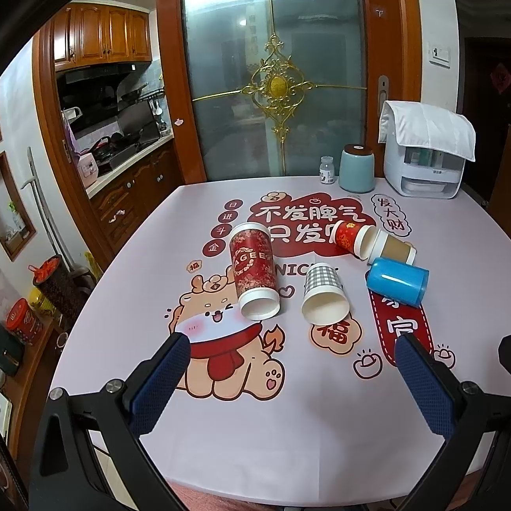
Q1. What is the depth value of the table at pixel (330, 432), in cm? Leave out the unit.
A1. 25.2

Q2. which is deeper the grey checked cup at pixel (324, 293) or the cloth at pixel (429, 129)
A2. cloth

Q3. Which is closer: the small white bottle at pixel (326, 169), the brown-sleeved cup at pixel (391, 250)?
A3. brown-sleeved cup

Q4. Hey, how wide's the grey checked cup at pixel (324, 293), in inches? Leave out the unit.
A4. 2.5

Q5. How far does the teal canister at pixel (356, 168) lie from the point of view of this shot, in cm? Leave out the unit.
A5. 64.7

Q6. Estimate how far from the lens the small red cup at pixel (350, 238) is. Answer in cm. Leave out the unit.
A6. 46.2

